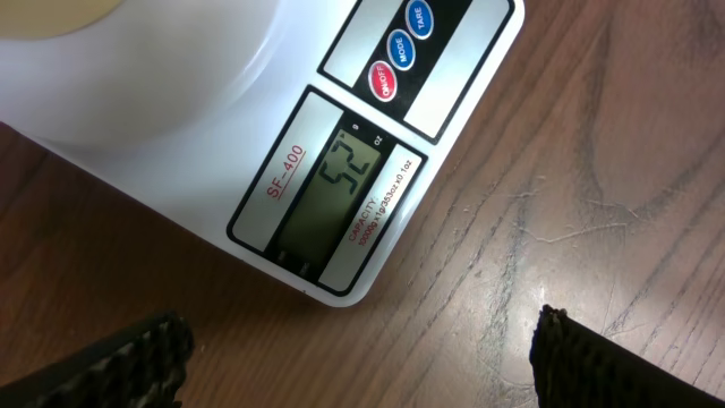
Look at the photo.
Is the closest approach of the TCP's axis to the display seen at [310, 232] within 5 centimetres?
yes
With 4 centimetres more along my pointing direction, would I still be short of the display?
yes
